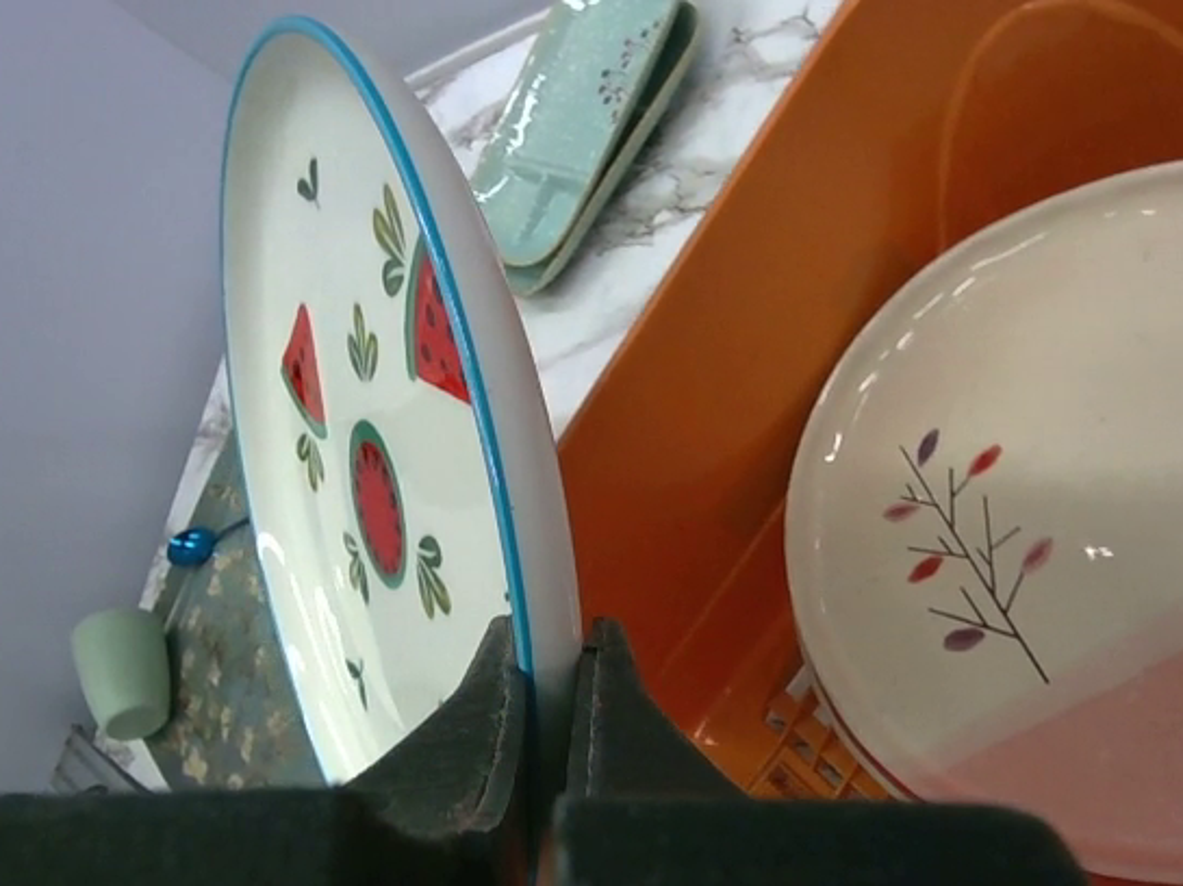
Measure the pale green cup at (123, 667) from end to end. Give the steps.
Real size: about 12.0 cm
Endpoints: (110, 611), (141, 738)
Size in pixels = sqrt((141 - 110)^2 + (738 - 611)^2) = 131 px
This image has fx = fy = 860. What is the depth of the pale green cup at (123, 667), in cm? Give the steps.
Depth = focal length * real size / size in pixels = 860 * 12.0 / 131 = 78.8 cm
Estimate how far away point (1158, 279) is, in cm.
25.4
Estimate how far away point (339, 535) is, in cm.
24.6
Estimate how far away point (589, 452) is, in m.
0.279
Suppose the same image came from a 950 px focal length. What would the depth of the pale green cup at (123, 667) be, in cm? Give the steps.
Depth = focal length * real size / size in pixels = 950 * 12.0 / 131 = 87.0 cm
